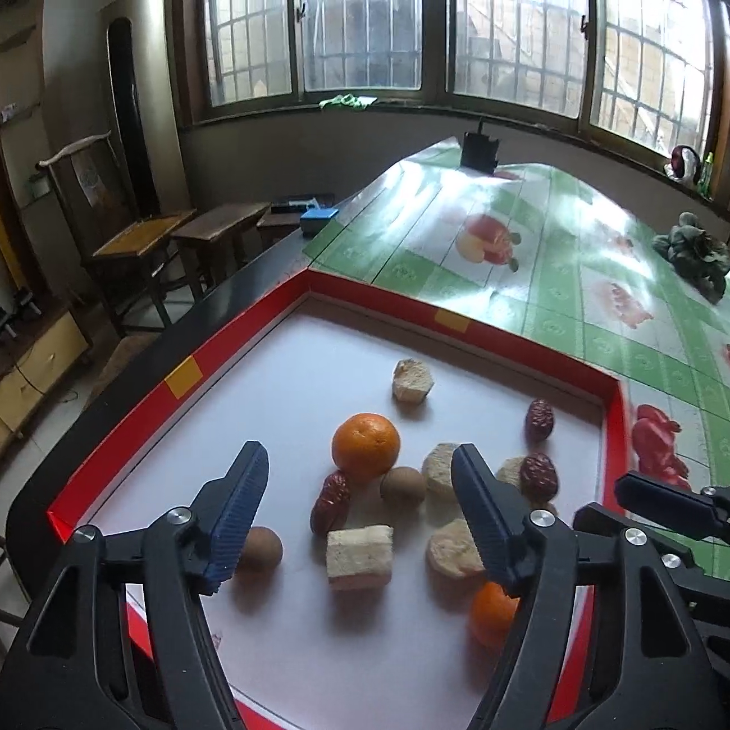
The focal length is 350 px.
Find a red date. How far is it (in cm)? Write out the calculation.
Position in the image: (331, 501)
Edge pixels: (316, 498), (348, 512)
Size in the image = √((348 - 316)² + (512 - 498)²) = 35 px
Real size ≈ 1.6 cm
Distance from the camera = focal length · real size / size in the image = 350 · 1.6 / 35 = 16.0 cm
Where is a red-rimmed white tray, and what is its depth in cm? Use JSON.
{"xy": [251, 348], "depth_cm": 24.7}
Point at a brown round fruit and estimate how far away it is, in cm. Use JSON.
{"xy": [402, 483], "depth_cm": 15.5}
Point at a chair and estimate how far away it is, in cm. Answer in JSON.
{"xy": [150, 236], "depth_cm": 114.8}
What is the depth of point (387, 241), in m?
0.341
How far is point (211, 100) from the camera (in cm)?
140.7
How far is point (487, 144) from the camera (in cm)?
43.2
